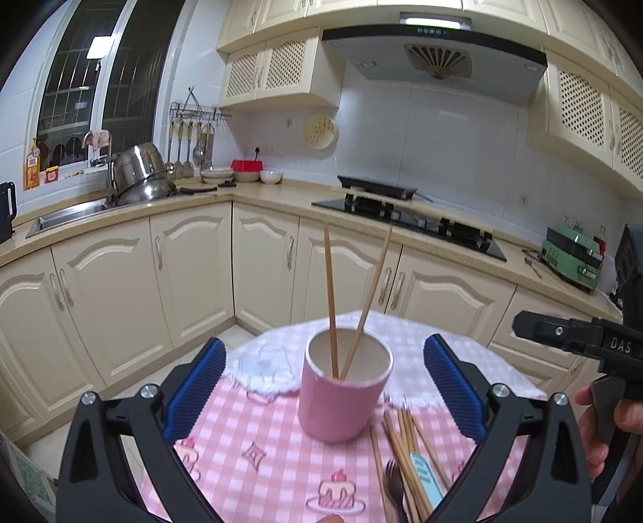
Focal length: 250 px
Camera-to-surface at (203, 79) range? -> 112.4 centimeters or so.
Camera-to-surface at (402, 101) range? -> 107.5 centimeters or so.
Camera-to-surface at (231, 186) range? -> 131.3 centimeters or so.
